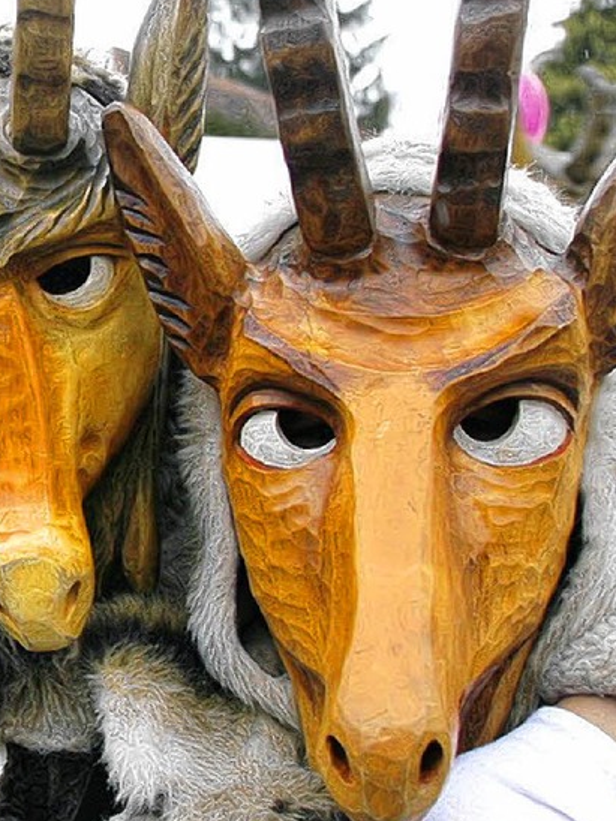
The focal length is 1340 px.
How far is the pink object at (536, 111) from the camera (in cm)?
222.1
